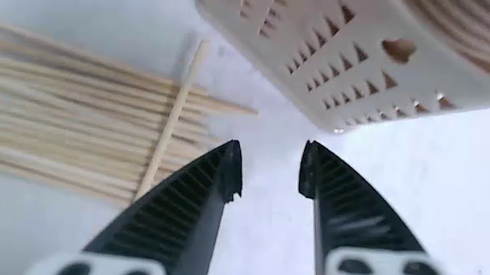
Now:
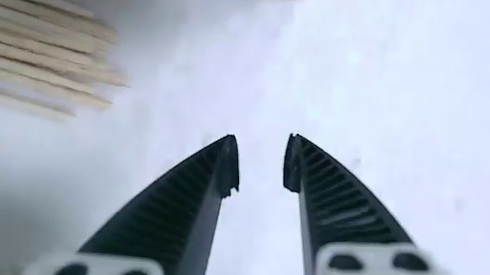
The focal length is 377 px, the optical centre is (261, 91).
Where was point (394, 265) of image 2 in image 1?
on the gripper
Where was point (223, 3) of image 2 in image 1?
[286, 141]
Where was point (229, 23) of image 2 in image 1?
[292, 157]
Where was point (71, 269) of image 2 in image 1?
on the gripper
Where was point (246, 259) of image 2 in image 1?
out of view
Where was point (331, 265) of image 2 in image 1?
on the gripper
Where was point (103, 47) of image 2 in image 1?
hidden
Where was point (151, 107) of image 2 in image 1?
[228, 235]
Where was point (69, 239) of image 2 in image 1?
out of view
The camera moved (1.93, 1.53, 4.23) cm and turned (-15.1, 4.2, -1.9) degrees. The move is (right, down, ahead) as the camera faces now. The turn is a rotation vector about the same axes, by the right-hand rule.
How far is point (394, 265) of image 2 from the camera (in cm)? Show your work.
In image 1: it moves with the camera, so can't triangulate
Depth ≈ 7.5 cm
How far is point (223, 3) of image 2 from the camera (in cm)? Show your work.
In image 1: (286, 141)
Lens distortion: small
With the camera's turn undone = (286, 141) rotated by (15.1, -4.2, 1.9) degrees = (258, 41)
Parallax in y = 41 - 3 = 38 px
Pixels from centre = 41 - 91 = -50 px
Depth = (focal length · move down - pixels from centre · move ahead) / parallax = (377 · 1.53 - (-50) · 4.23) / 38 = (576.81 - (-211.5)) / 38 = 788.31 / 38 = 20.7 cm
